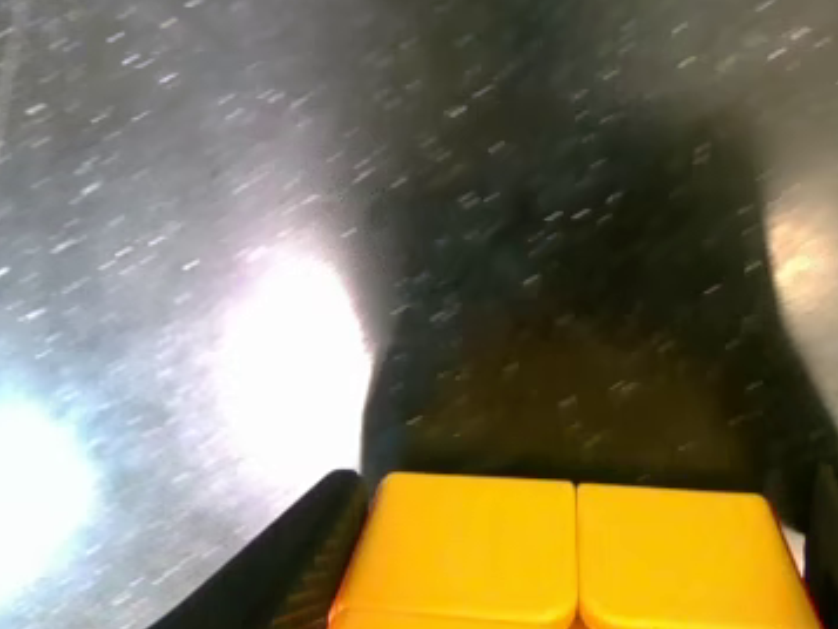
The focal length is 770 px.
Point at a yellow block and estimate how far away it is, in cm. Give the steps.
Location: (686, 562)
Endpoints: (579, 560), (795, 570)
Apparent size = √((795 − 579)² + (570 − 560)²) = 216 px
Physical size ≈ 2.4 cm
Depth = focal length × physical size ÷ apparent size = 770 × 2.4 ÷ 216 = 8.6 cm
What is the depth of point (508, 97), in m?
0.089
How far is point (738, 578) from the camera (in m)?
0.085
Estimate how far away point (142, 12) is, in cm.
8.8
